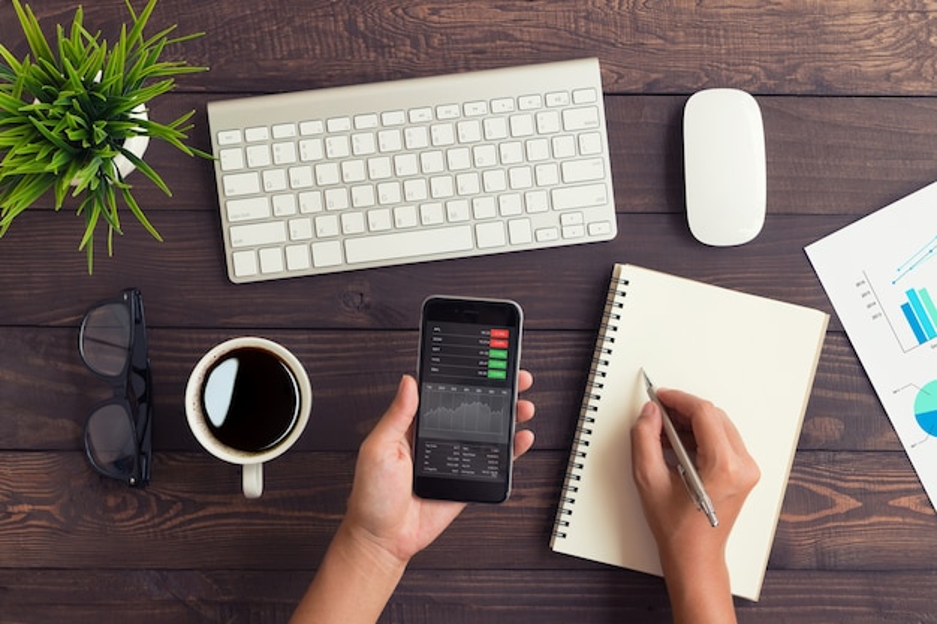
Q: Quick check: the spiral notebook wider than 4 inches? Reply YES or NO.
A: YES
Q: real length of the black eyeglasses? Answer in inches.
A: 5.1 inches
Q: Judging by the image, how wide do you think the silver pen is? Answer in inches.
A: 0.4 inches
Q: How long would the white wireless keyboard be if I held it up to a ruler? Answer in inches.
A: 10.9 inches
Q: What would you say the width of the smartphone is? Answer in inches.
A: 2.6 inches
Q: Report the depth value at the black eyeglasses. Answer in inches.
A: 35.2 inches
